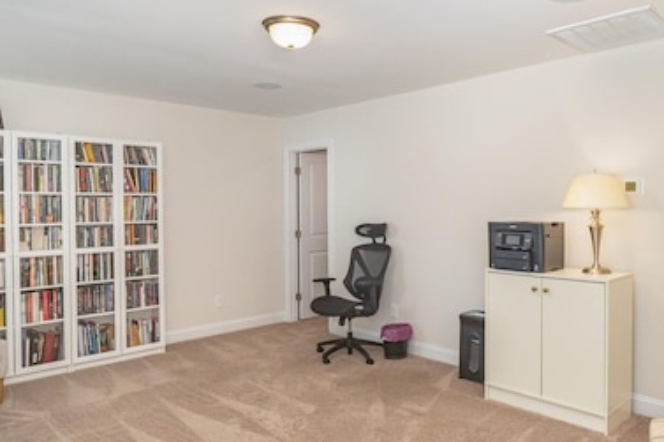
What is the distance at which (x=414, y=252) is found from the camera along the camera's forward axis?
4.79 metres

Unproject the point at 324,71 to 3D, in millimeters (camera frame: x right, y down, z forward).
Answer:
(-42, -1142, 4024)

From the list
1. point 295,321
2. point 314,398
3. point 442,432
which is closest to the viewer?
point 442,432

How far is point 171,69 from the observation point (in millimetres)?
4043

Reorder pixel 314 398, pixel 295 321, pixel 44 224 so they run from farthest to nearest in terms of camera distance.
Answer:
pixel 295 321 > pixel 44 224 > pixel 314 398

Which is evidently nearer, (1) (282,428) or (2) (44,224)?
(1) (282,428)

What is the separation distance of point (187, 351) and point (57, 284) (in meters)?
1.25

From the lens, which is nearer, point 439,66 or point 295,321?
point 439,66

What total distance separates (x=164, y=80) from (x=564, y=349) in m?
3.61

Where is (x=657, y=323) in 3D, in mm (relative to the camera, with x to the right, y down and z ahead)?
(2072, 647, 3217)

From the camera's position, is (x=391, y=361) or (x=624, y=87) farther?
(x=391, y=361)

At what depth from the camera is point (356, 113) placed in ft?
17.2

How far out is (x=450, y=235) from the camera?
4477 mm

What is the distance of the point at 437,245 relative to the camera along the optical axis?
4.59 meters

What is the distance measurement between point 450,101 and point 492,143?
564mm

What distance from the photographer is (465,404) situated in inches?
138

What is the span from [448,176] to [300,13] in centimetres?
213

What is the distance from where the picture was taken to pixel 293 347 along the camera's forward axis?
5.02 metres

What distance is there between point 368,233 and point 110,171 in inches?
93.5

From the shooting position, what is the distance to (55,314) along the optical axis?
14.7 ft

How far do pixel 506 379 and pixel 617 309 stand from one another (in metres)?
0.86

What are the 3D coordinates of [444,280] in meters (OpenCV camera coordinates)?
(0.99, 0.52, 4.53)

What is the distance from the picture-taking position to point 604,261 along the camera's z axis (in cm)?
347
